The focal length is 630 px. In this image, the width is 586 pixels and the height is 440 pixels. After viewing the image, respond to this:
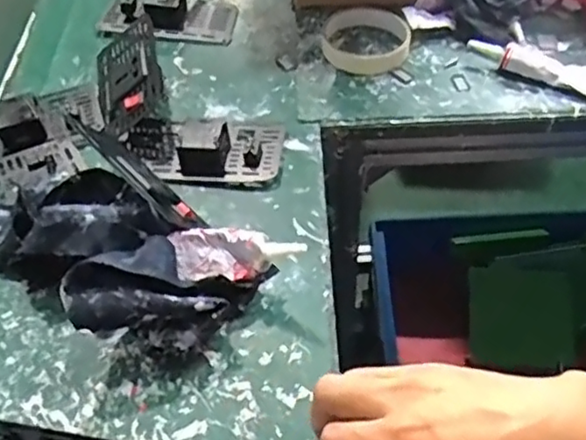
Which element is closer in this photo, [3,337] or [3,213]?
[3,337]

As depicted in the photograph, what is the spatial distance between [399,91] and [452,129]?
0.059m

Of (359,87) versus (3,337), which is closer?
(3,337)

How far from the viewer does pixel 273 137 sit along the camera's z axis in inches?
20.77

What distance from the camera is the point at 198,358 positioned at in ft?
1.337

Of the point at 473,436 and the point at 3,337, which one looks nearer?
the point at 473,436

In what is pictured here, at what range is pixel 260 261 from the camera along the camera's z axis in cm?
41.4

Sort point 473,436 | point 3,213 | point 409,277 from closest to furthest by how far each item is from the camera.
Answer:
1. point 473,436
2. point 3,213
3. point 409,277

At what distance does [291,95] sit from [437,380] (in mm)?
325

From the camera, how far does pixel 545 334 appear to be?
1.018 metres

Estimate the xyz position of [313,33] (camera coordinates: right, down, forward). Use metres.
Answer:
(0.020, -0.186, 0.628)

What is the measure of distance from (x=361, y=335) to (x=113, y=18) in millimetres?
793

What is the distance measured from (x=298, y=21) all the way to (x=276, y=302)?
340 millimetres

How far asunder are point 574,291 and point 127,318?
2.902ft

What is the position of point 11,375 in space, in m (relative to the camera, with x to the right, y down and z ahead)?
(-0.176, 0.097, 0.405)

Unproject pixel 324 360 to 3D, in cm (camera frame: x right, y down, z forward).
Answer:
(2.1, 9.1, 40.8)

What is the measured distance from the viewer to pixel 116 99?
55.1cm

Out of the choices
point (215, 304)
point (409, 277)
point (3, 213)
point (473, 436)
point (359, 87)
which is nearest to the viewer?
point (473, 436)

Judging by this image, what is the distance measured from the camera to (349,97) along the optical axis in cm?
56.3

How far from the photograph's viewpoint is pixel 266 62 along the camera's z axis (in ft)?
1.996

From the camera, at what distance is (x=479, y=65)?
596mm

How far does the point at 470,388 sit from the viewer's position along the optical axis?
31.9 centimetres
